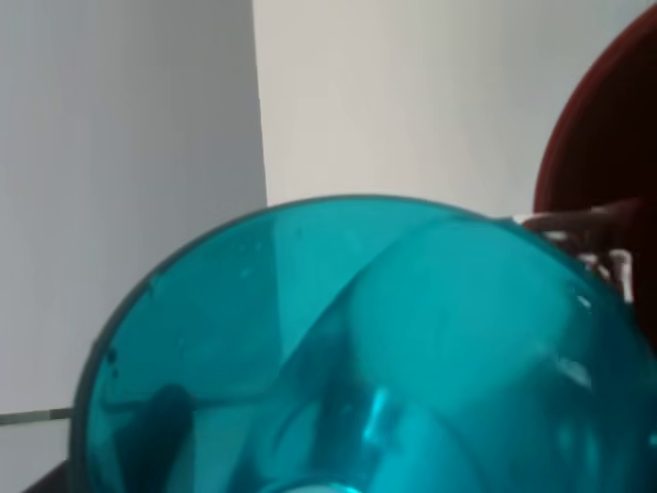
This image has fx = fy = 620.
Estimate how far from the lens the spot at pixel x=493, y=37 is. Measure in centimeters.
approx. 23.7 cm

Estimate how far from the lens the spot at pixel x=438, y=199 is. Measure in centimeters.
approx. 24.9 cm

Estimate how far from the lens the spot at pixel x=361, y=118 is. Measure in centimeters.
approx. 28.8 cm

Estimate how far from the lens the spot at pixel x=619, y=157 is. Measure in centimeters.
approx. 13.3 cm

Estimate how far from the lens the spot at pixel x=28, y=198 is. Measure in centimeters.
approx. 36.6 cm

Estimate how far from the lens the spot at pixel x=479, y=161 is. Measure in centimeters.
approx. 23.6 cm

